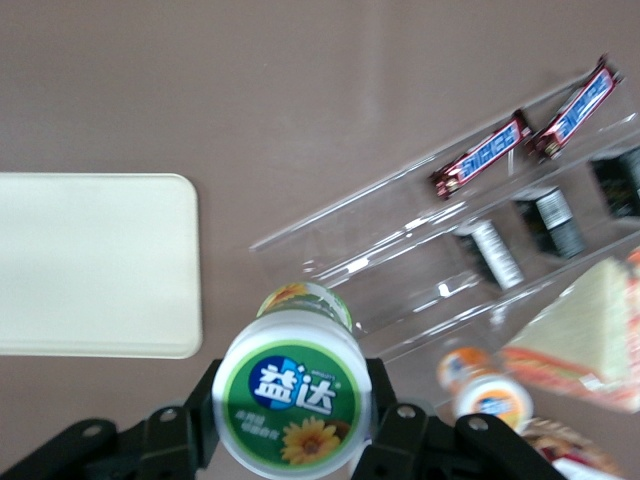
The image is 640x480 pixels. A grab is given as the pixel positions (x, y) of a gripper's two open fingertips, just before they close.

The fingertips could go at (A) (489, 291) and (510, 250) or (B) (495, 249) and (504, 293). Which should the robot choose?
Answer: A

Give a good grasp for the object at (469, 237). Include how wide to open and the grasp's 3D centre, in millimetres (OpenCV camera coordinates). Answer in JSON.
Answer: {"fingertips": [[464, 267], [505, 240]], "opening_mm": 53, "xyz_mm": [176, 14, 421]}

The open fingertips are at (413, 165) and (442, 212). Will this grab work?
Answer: No

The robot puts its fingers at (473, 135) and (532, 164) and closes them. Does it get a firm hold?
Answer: Yes

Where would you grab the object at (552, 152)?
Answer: [[499, 112], [527, 164]]

